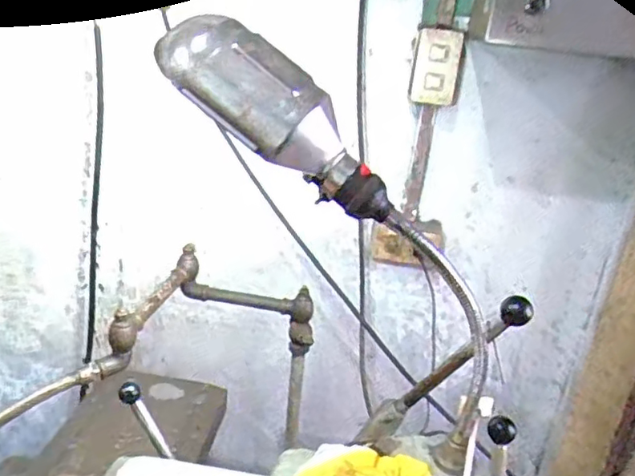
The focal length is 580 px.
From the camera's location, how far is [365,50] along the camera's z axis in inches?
37.80

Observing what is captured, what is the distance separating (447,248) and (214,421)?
1.667ft

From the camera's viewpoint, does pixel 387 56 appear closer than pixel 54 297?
Yes

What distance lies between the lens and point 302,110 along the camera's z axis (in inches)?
16.13

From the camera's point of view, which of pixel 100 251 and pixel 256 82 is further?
pixel 100 251

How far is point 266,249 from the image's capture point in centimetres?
118.1

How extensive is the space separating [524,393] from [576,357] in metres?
0.14

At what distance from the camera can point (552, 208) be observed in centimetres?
101.0

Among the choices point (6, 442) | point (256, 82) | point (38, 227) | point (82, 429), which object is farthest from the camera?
point (6, 442)

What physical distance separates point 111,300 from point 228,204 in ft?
1.04

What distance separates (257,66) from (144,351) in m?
0.96

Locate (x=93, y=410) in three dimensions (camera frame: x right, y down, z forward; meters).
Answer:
(-0.357, 0.275, 0.929)

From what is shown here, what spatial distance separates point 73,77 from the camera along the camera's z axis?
105.1cm

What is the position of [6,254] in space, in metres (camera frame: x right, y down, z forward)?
(-0.649, 0.034, 1.215)

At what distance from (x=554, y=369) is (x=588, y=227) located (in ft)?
1.15

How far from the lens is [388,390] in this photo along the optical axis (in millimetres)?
1215

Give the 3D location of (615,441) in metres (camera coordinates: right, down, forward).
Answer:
(0.626, 0.429, 1.227)

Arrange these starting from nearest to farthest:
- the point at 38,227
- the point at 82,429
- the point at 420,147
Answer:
1. the point at 82,429
2. the point at 420,147
3. the point at 38,227

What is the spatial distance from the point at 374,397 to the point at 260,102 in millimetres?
949

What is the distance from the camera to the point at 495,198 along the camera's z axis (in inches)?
39.75

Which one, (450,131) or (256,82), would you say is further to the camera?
(450,131)

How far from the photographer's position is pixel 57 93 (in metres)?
1.07

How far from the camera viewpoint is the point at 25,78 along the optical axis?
106.7 centimetres
